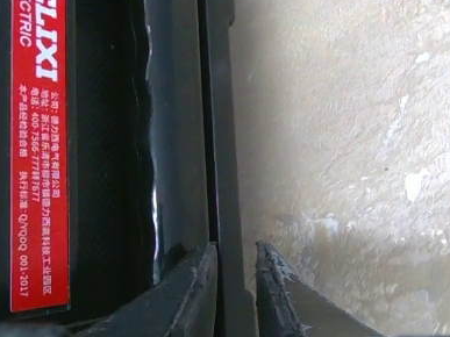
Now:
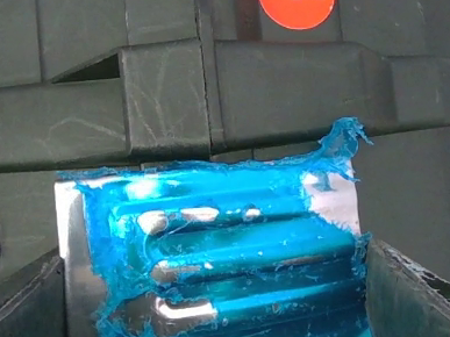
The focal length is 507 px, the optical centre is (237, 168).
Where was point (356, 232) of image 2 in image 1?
moved
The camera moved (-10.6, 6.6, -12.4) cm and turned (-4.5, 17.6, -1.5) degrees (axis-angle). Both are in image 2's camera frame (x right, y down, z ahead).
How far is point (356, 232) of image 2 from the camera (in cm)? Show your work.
In image 1: it moved, so can't triangulate
Depth by eye ≈ 12.8 cm
